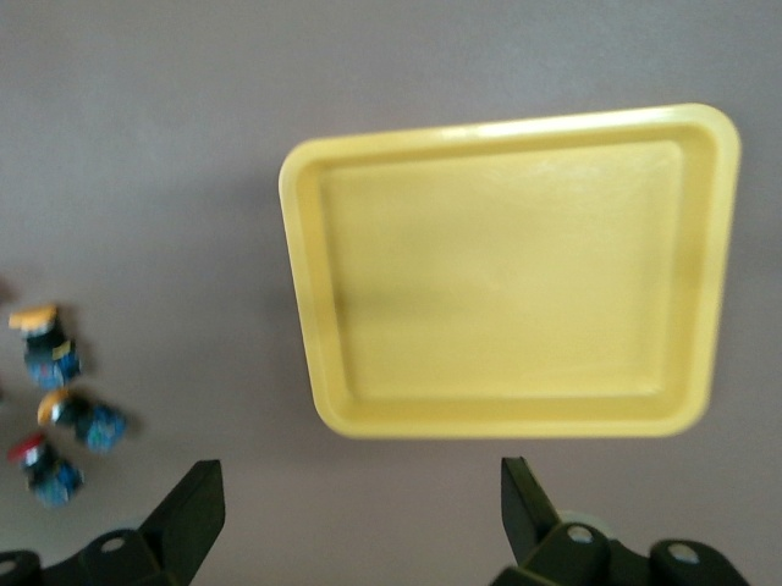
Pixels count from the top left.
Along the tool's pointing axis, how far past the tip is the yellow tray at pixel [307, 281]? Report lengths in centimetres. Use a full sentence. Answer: Looking down the gripper's axis, the fingertips are behind the yellow tray at pixel [307, 281] by 24.1 centimetres.
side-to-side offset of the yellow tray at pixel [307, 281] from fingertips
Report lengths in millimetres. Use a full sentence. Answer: The TCP must translate sideways to align with the yellow tray at pixel [307, 281], by 60 millimetres left.
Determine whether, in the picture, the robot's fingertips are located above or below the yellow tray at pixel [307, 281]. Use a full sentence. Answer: The robot's fingertips appear below the yellow tray at pixel [307, 281] in the picture.
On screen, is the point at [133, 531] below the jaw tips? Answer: Yes.
